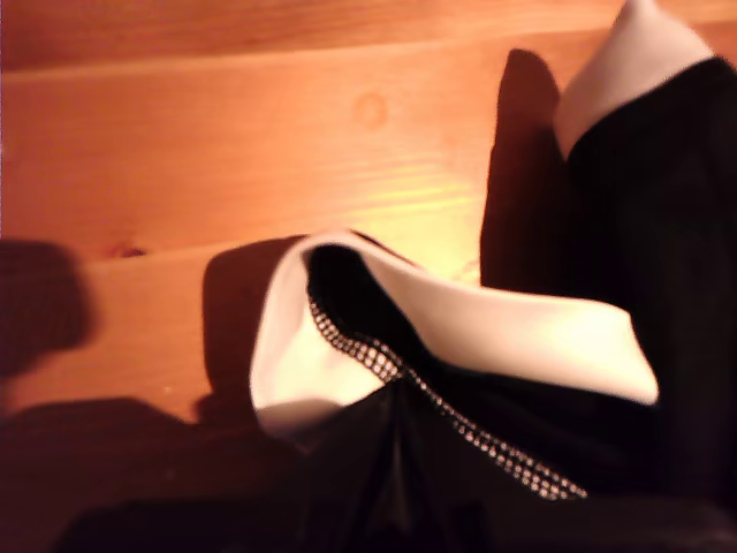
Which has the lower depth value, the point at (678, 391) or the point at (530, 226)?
the point at (678, 391)
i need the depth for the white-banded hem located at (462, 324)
It's roughly 109 mm from the lens.
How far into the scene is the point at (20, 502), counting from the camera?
Roughly 114 mm from the viewpoint.
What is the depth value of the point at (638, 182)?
Around 115 mm.
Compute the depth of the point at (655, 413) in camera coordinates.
Approximately 110 mm.
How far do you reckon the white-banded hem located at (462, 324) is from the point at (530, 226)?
Estimated: 56 mm.
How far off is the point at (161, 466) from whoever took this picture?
The point at (161, 466) sits about 122 mm away.
